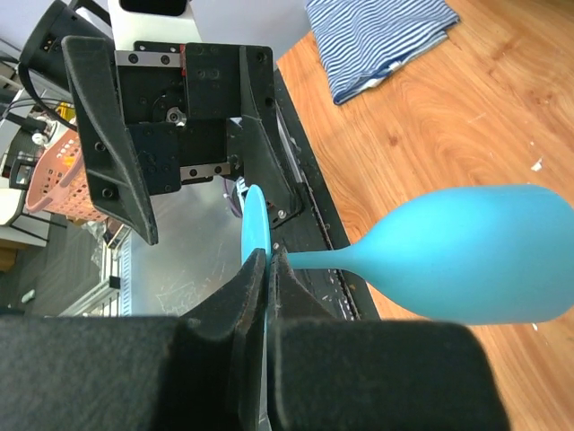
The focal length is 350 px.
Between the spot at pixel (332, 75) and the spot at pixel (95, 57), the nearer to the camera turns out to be the spot at pixel (95, 57).
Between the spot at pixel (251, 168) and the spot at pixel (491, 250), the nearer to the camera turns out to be the spot at pixel (491, 250).
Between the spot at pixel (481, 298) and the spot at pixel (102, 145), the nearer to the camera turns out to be the spot at pixel (481, 298).
